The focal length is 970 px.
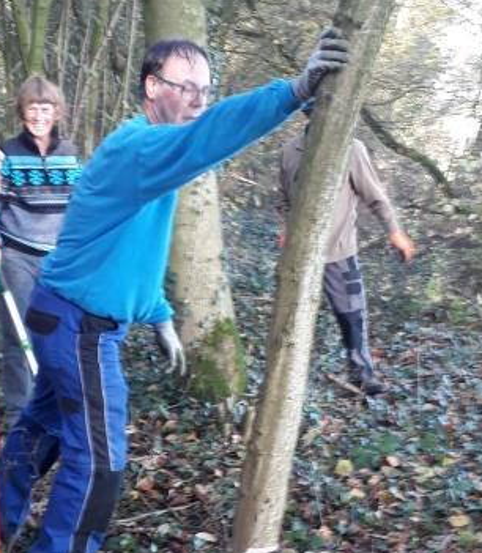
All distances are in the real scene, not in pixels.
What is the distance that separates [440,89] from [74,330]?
675cm

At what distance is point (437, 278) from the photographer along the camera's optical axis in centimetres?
786

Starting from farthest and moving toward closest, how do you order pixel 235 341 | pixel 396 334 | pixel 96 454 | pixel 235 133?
pixel 396 334 → pixel 235 341 → pixel 96 454 → pixel 235 133

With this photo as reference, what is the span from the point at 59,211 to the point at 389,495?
235 centimetres

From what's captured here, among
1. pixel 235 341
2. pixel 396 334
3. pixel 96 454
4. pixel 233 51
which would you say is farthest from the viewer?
pixel 233 51

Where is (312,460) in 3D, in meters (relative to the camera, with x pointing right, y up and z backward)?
(0.35, -0.92, -4.84)

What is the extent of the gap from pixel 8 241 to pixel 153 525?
191 centimetres

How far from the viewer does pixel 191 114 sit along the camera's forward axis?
135 inches

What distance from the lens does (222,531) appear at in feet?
13.9

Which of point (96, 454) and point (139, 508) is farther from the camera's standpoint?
point (139, 508)

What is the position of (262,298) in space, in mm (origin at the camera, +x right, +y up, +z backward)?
(167, -176, -7773)

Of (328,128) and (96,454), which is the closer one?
(328,128)

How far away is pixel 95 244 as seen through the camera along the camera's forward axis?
3.58m

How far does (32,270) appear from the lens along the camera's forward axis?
5.39 metres

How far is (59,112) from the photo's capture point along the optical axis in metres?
5.37

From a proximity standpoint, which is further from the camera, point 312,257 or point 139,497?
point 139,497

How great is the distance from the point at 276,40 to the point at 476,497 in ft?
20.1

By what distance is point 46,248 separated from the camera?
5.38 metres

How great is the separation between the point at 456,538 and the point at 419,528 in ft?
0.63

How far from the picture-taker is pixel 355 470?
4.78 metres

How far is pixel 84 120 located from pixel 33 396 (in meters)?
4.00

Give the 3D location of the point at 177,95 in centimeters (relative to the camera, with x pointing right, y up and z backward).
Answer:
(-22, 63, -338)

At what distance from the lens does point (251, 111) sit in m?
2.71
